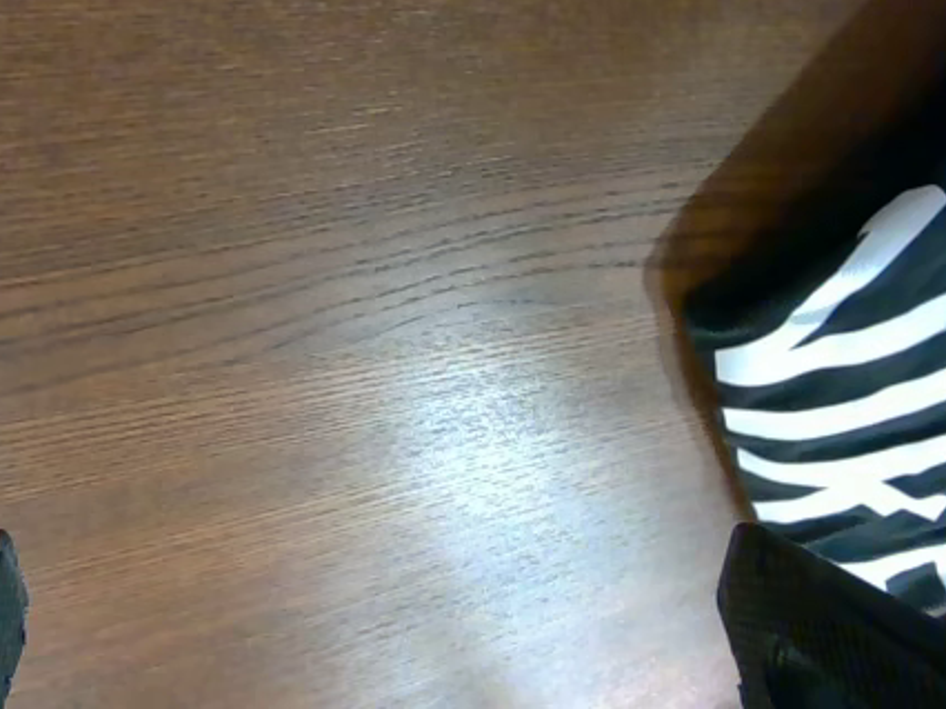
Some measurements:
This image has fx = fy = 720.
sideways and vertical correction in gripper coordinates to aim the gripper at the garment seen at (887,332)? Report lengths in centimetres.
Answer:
right: 19.2 cm and down: 5.3 cm
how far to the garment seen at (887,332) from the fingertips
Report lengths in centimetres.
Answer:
26.0 cm
